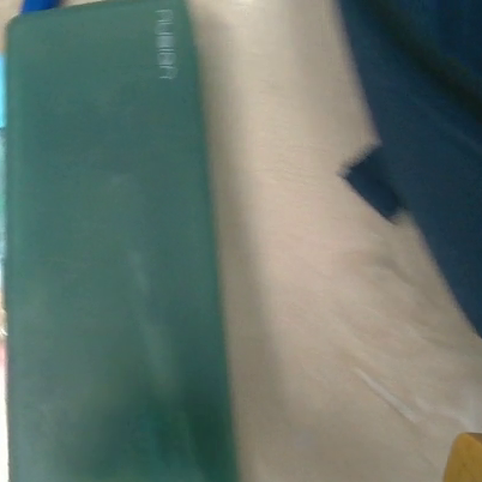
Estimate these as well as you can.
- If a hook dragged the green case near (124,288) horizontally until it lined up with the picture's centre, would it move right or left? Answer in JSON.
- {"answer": "right"}
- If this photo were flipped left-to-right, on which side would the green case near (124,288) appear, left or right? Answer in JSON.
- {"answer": "right"}
